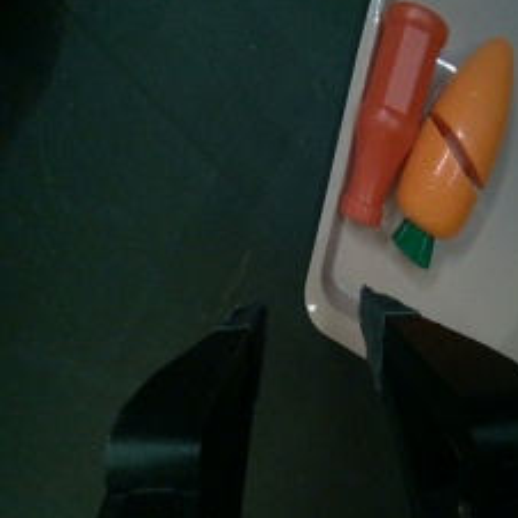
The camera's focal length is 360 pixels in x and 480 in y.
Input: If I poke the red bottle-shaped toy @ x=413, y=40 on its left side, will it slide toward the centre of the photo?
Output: no
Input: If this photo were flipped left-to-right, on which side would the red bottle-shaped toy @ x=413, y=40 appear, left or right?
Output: left
